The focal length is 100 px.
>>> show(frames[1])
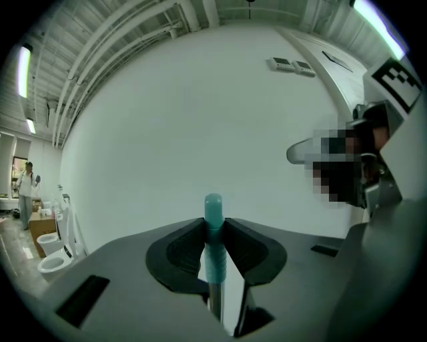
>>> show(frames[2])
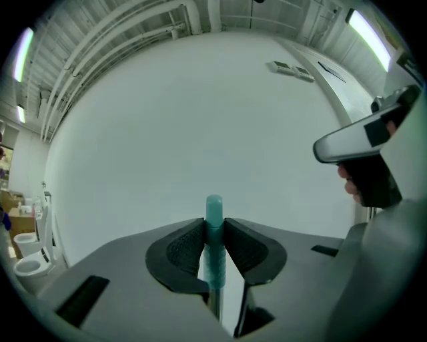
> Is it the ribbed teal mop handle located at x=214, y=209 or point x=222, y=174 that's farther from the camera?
point x=222, y=174
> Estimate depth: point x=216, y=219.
about 0.101 m
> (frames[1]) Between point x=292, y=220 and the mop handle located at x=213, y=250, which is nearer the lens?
the mop handle located at x=213, y=250
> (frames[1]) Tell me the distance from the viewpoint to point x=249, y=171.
about 0.252 m
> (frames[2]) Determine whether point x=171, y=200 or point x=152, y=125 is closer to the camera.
point x=171, y=200
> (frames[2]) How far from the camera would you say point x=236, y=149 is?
about 0.220 m
